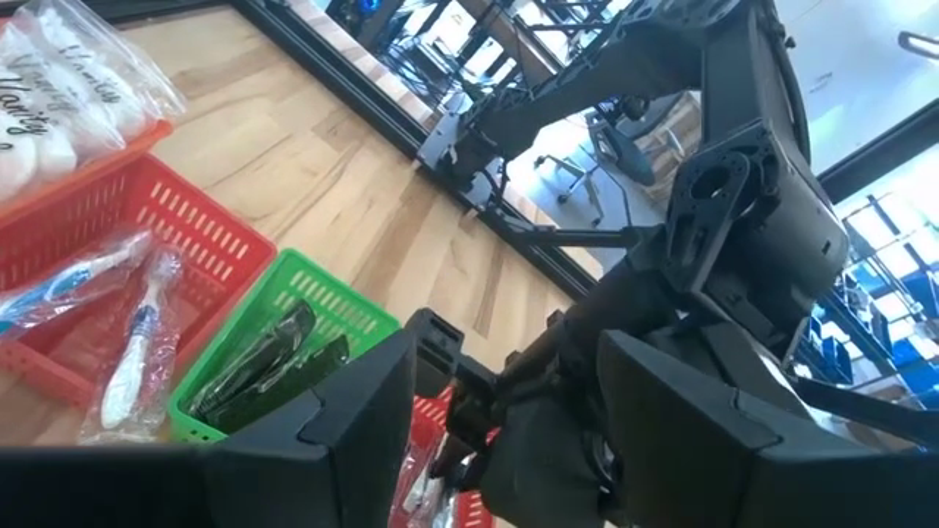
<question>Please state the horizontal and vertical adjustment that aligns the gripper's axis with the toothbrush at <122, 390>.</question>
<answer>It's 20.0cm to the left and 9.4cm down in the gripper's frame.</answer>
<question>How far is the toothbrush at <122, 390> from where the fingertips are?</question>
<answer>About 25.1cm straight-line.</answer>
